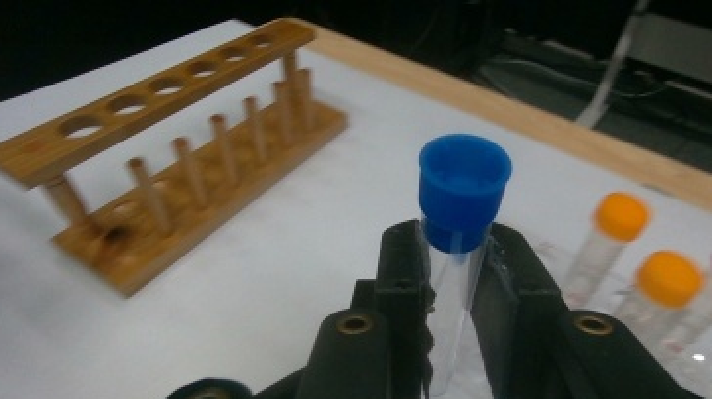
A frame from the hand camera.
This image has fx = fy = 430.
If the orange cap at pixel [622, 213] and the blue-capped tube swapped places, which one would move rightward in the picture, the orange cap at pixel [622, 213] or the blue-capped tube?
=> The blue-capped tube.
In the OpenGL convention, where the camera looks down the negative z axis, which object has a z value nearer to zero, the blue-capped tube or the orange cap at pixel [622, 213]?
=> The blue-capped tube.
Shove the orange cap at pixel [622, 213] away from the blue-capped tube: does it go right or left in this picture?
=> Right.
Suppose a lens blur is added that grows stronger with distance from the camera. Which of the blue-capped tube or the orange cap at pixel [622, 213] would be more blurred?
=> The orange cap.
